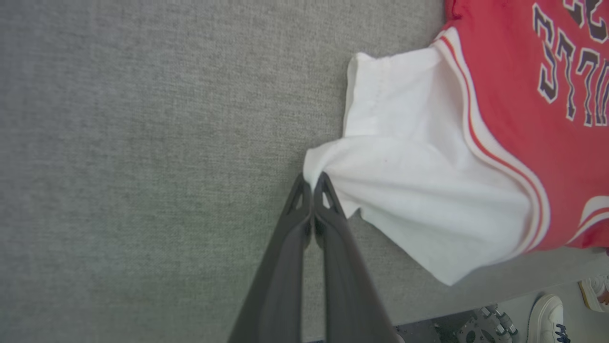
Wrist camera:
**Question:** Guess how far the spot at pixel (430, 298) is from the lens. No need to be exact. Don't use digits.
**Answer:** sixteen centimetres

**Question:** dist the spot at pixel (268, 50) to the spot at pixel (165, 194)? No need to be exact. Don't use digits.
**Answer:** eight centimetres

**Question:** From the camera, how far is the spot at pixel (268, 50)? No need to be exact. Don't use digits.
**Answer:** ten centimetres

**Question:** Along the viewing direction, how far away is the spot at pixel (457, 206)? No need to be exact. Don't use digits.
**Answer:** twelve centimetres

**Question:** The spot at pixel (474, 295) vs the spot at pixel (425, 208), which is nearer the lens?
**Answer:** the spot at pixel (425, 208)

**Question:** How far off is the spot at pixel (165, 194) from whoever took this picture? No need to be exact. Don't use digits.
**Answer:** ten centimetres

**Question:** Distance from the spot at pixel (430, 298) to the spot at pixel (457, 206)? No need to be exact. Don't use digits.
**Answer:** eight centimetres

